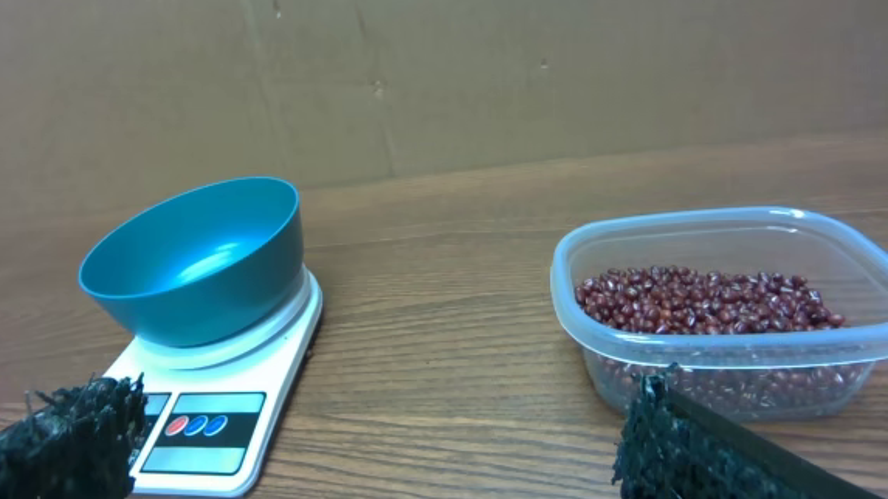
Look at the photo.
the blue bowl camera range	44.1 cm
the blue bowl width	13.8 cm
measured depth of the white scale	33.9 cm
